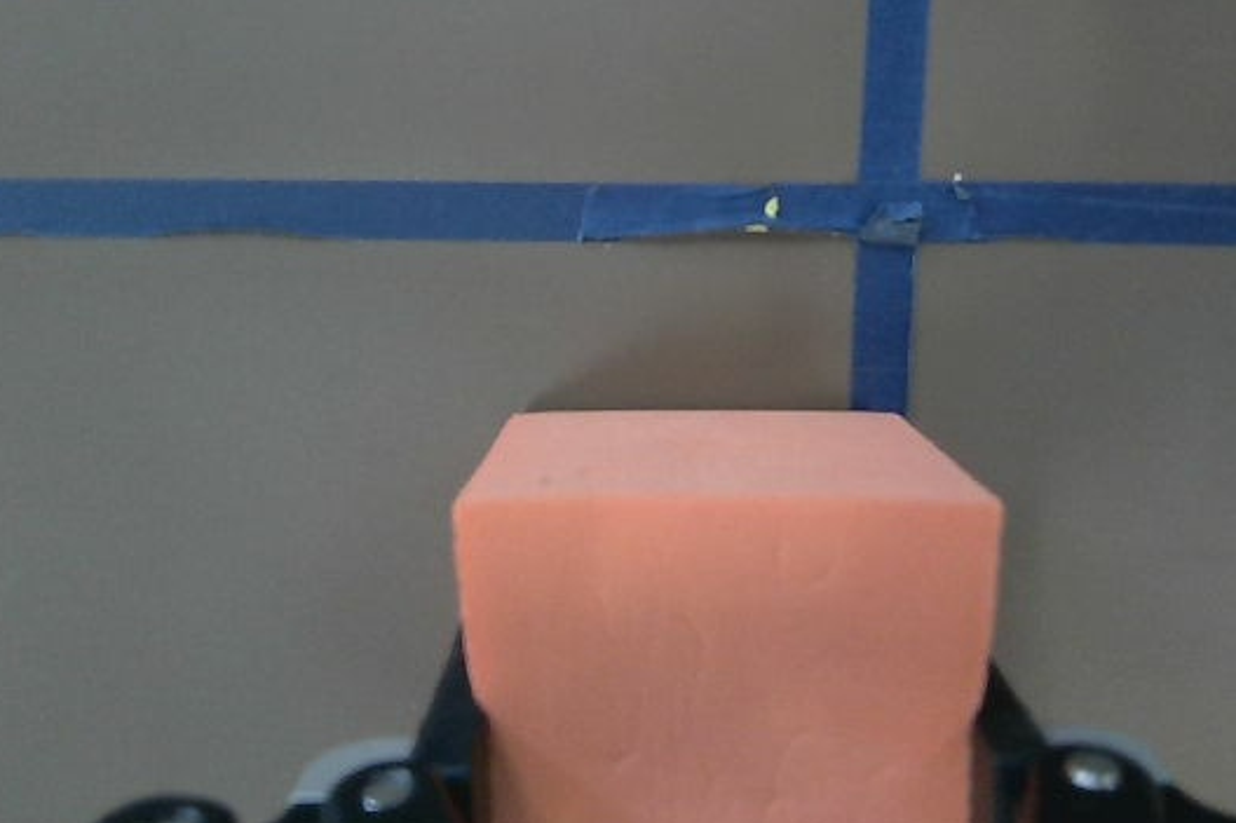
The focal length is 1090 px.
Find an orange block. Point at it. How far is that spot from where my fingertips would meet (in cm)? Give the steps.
Where the fingertips would meet: pixel (707, 670), depth ≈ 16.0 cm
Orange block: pixel (728, 613), depth ≈ 12.9 cm
Ahead = object depth − fingertip depth = 12.9 − 16.0 = -3.1 cm
Right of the fingertips ≈ 0.0 cm
Down from the fingertips ≈ -1.8 cm
Total distance = √(ahead² + right² + down²) = √((-3.1)² + 0.0² + (-1.8)²) = 3.6 cm
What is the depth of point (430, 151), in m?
0.185
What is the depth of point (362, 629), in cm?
19.0
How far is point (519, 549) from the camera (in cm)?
12.9
